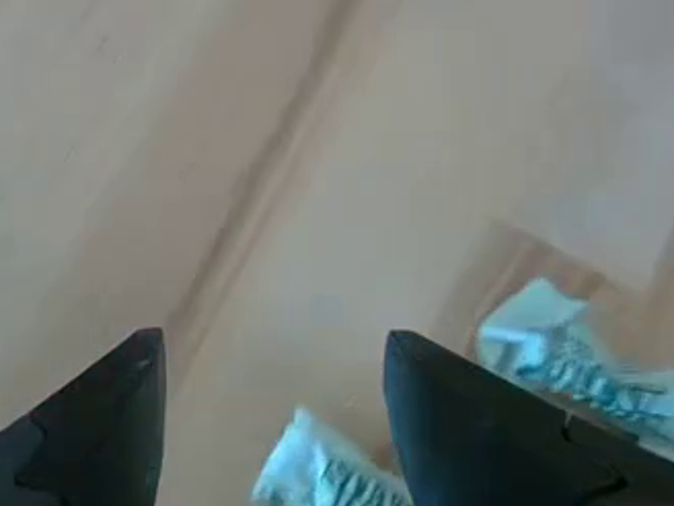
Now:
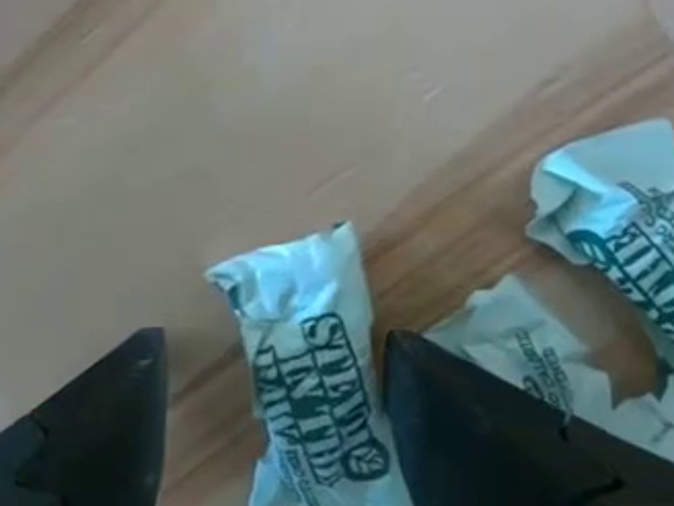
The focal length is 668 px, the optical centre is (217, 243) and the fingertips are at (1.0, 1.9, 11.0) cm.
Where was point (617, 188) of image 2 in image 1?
[529, 332]
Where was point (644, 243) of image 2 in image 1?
[564, 360]
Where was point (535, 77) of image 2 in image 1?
[446, 284]
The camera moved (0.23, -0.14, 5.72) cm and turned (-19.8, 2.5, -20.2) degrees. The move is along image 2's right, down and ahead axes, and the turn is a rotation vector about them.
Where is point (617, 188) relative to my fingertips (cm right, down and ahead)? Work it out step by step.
In image 1: (529, 332)
Lens distortion: small
Corrected for the turn = (529, 332) rotated by (19.8, -2.5, 20.2) degrees = (483, 199)
Disparity in x = 483 − 617 = -134 px
Pixels from centre = 483 − 217 = 266 px
Depth = (focal length × move right − pixels from centre × move ahead) / disparity = (668 × 0.23 − 266 × 5.72) / (-134) = (153.64 − 1521.52) / (-134) = -1367.88 / (-134) = 10.2 cm
Right of the camera = (x − centre x) × depth / focal length = (617 − 217) × 10.2 / 668 = 6.1 cm
Down from the camera = (y − centre y) × depth / focal length = (188 − 243) × 10.2 / 668 = -0.8 cm
Offset = (right, down, depth) − fingertips = (6.1, -0.8, 10.2) − (1.0, 1.9, 11.0) = (5.1, -2.7, -0.8) cm
Between the fingers? no
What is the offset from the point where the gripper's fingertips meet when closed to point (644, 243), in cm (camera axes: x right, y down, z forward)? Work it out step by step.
In image 1: (564, 360)
Lens distortion: small
Corrected for the turn = (564, 360) rotated by (19.8, -2.5, 20.2) degrees = (500, 235)
Disparity in x = 500 − 644 = -144 px
Pixels from centre = 500 − 217 = 283 px
Depth = (focal length × move right − pixels from centre × move ahead) / disparity = (668 × 0.23 − 283 × 5.72) / (-144) = (153.64 − 1618.76) / (-144) = -1465.12 / (-144) = 10.2 cm
Right of the camera = (x − centre x) × depth / focal length = (644 − 217) × 10.2 / 668 = 6.5 cm
Down from the camera = (y − centre y) × depth / focal length = (243 − 243) × 10.2 / 668 = 0.0 cm
Offset = (right, down, depth) − fingertips = (6.5, 0.0, 10.2) − (1.0, 1.9, 11.0) = (5.5, -1.9, -0.8) cm
Between the fingers? no
